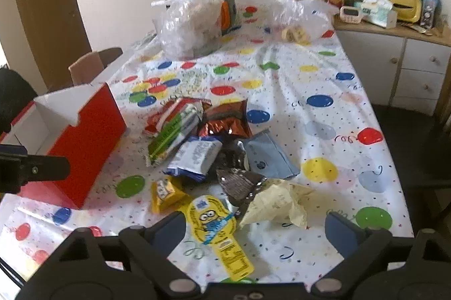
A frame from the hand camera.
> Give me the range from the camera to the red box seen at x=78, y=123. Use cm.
31.6
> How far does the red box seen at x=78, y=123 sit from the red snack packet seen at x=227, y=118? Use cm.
24.5
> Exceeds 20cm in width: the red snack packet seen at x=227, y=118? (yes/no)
no
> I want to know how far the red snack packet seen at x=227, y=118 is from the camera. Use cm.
35.3
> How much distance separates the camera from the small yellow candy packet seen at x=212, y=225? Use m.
0.282
